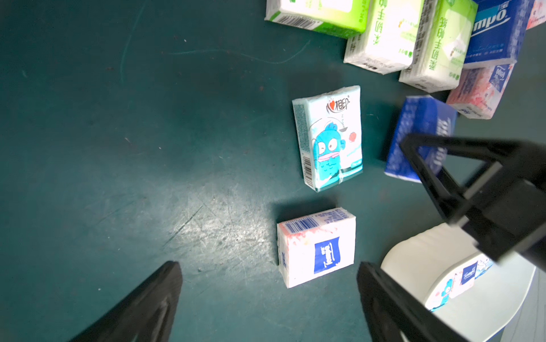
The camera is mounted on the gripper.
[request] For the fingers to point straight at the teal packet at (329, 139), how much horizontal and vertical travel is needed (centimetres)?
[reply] 4.6 centimetres right and 3.8 centimetres up.
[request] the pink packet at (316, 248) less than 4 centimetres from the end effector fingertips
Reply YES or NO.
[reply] NO.
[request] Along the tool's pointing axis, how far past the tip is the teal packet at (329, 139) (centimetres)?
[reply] Approx. 8.1 centimetres.
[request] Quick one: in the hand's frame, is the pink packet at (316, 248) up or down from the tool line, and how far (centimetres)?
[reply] 5.0 centimetres down.
